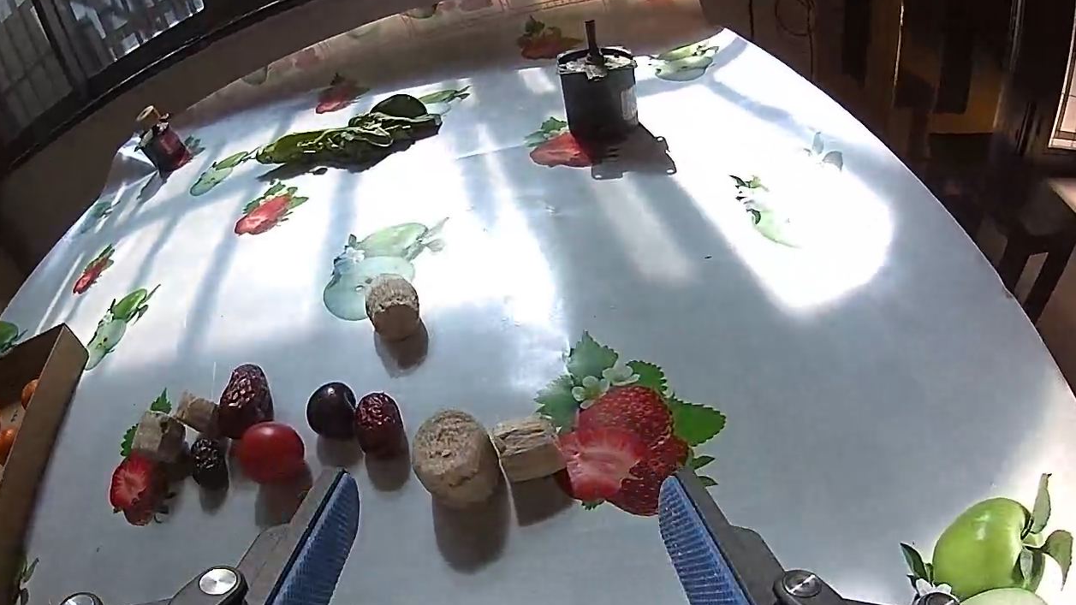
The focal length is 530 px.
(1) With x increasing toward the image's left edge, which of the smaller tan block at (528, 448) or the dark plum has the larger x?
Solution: the dark plum
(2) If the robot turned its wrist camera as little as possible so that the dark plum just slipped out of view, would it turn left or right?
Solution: right
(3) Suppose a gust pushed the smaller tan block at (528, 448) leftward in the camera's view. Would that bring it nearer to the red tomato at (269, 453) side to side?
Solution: yes
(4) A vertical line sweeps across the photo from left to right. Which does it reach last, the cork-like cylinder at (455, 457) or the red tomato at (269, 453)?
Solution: the cork-like cylinder
